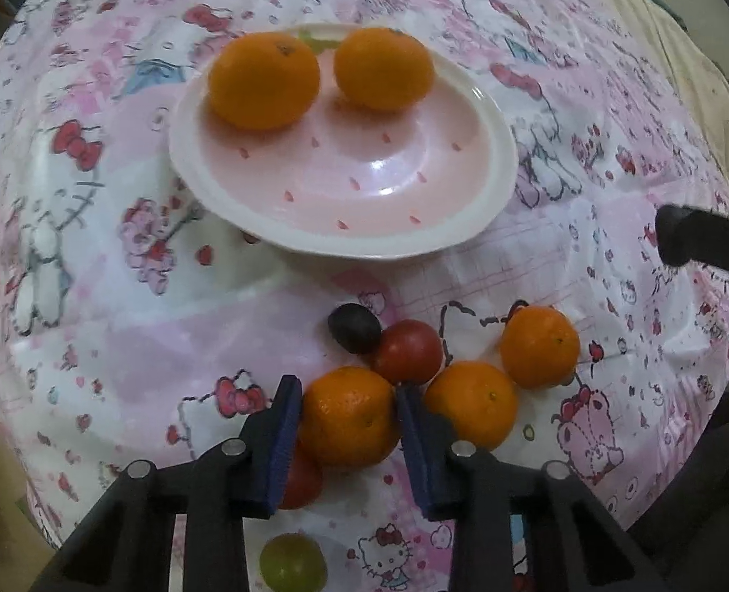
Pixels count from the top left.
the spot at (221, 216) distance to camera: 11.9cm.
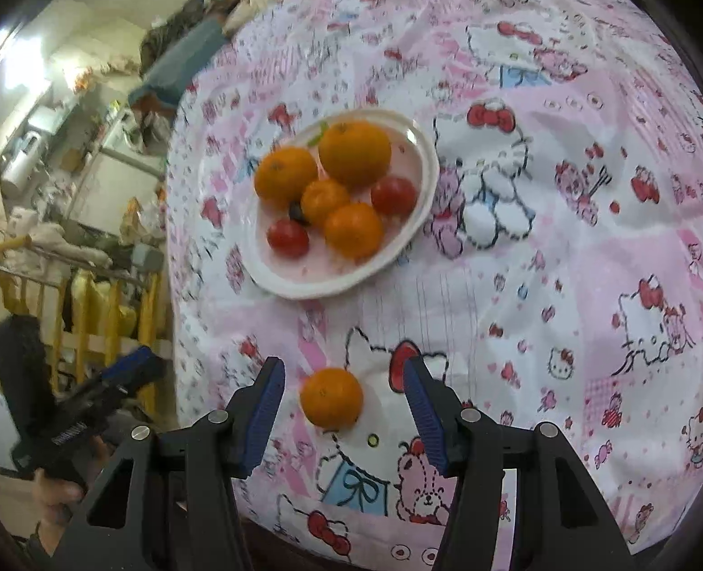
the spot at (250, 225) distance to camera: 26.6cm.
